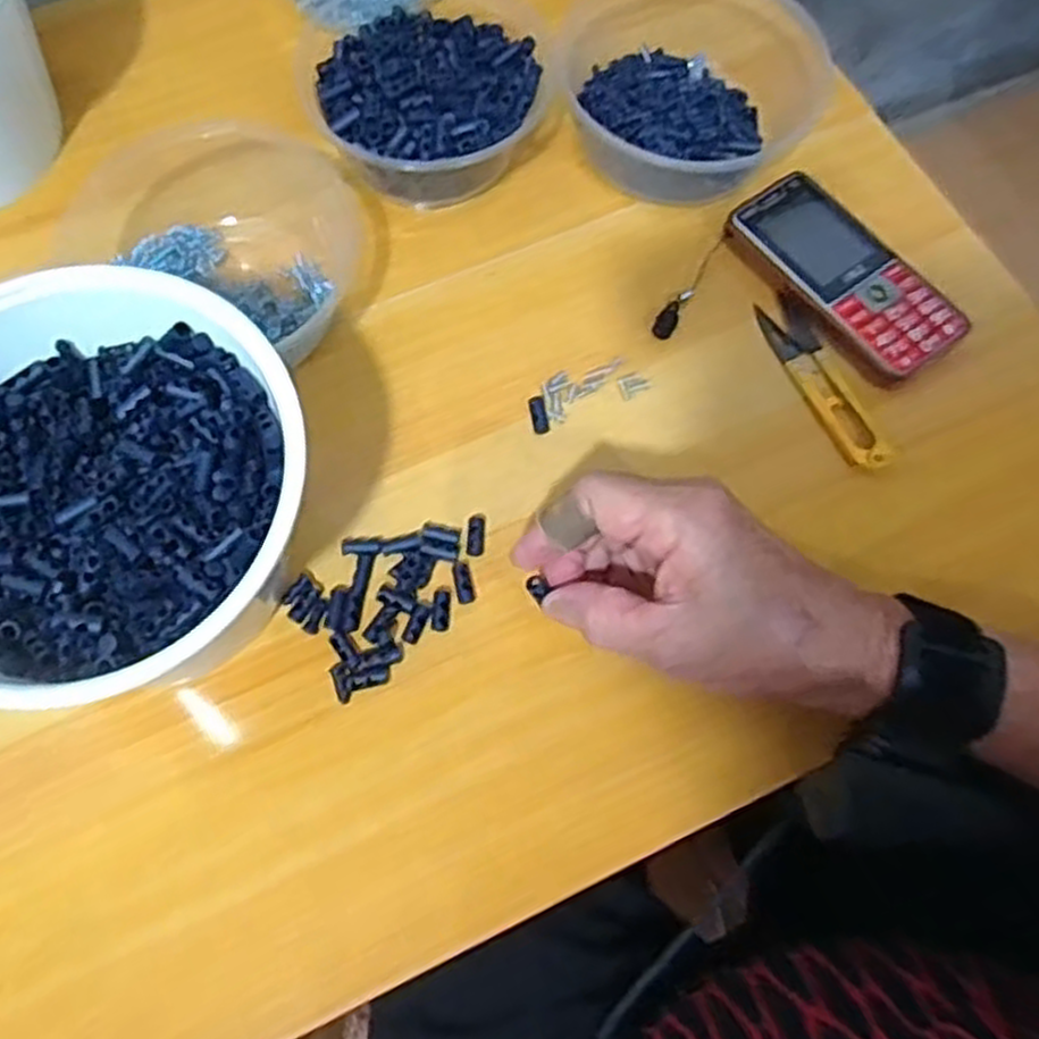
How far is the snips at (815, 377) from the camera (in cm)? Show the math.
Edges: (754, 304), (870, 471)
Actual size across the view: about 10.4 cm
Size in the image = sqrt((870 - 754)^2 + (471 - 304)^2) = 203 px
Focal length: about 880 px
Distance = focal length * actual size / size in the image = 880 * 10.4 / 203 = 45.1 cm
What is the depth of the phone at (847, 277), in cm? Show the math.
Edges: (755, 196), (938, 360)
Actual size across the view: about 13.1 cm
Size in the image = sqrt((938 - 755)^2 + (360 - 196)^2) = 246 px
Distance = focal length * actual size / size in the image = 880 * 13.1 / 246 = 46.9 cm
